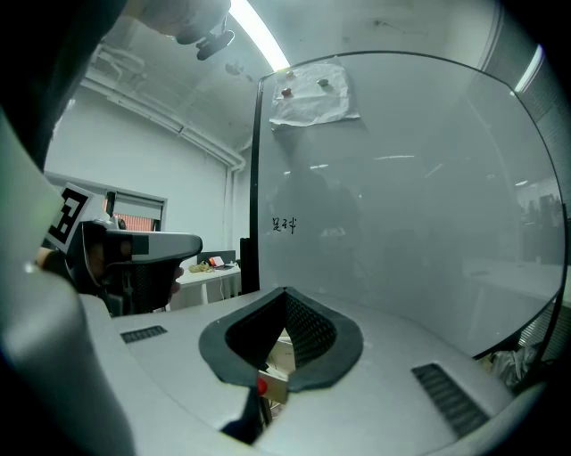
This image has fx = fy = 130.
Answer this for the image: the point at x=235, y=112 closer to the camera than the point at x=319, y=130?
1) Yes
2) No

2) No

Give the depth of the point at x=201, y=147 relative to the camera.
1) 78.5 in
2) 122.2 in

1) 78.5 in

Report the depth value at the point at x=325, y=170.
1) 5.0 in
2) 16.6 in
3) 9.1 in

3) 9.1 in

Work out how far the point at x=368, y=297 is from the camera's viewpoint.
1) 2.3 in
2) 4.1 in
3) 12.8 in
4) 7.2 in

4) 7.2 in

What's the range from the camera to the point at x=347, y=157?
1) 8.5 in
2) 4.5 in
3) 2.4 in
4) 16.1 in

1) 8.5 in

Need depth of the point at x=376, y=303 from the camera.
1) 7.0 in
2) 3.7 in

1) 7.0 in

